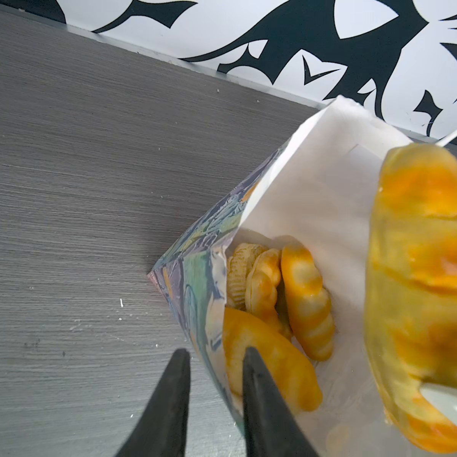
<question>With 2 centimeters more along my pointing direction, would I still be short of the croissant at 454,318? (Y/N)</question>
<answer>N.</answer>
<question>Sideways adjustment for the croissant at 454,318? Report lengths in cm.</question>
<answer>From here, 9.6 centimeters to the right.</answer>
